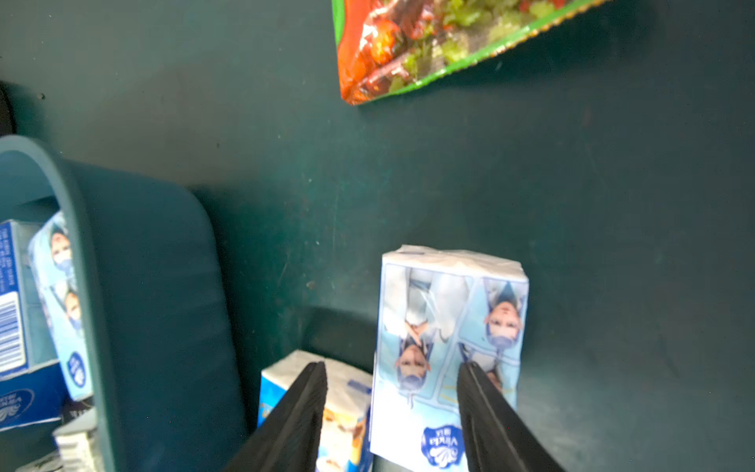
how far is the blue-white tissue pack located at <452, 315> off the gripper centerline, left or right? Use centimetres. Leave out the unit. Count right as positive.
2.4

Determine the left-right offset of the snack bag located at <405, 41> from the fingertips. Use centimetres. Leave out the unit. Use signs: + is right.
0.8

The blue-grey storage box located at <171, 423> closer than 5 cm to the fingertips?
No.

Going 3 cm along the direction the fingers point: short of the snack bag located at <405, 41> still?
Yes.

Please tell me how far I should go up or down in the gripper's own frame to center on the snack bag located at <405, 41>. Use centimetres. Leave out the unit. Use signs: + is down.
-10.3

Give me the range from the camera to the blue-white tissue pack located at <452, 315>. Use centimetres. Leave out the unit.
9.1

